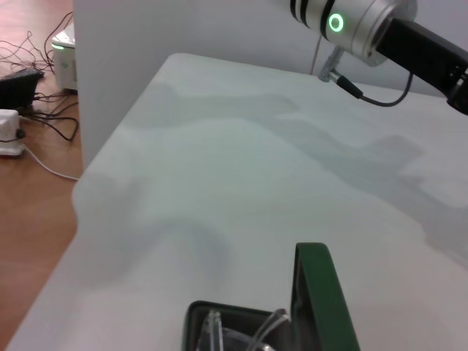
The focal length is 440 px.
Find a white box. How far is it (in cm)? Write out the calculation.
Location: (9, 133)
Opposite edges: (12, 110), (12, 156)
Span in pixels = 156 − 110 = 46 px
Real span ≈ 15.2 cm
Distance from the camera = focal length × real span ÷ span in pixels = 440 × 15.2 ÷ 46 = 145.4 cm
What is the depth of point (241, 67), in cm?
66.3
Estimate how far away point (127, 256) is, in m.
0.324
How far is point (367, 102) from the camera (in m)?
0.603
